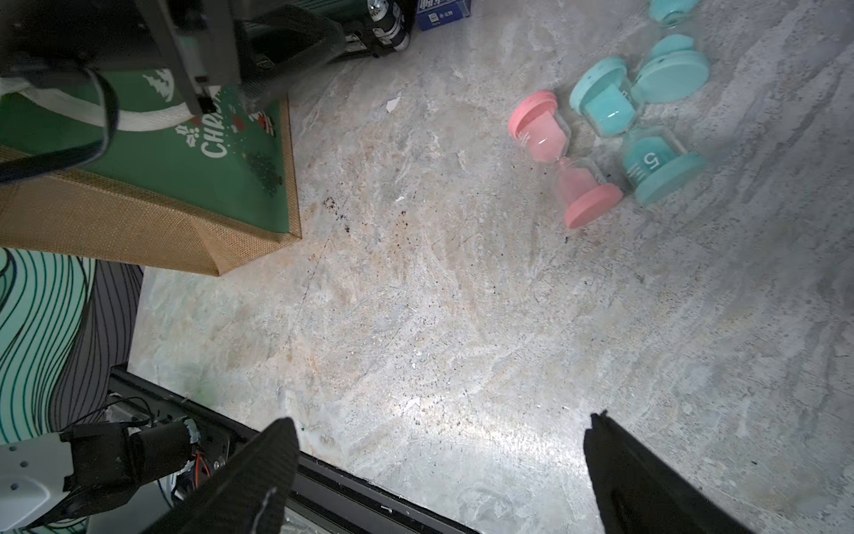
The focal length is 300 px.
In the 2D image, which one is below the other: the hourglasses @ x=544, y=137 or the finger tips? the finger tips
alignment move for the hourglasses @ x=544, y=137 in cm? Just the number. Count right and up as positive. (8.9, 6.4)
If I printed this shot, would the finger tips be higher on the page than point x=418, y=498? yes
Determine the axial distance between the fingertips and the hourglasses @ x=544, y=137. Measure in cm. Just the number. 20.4
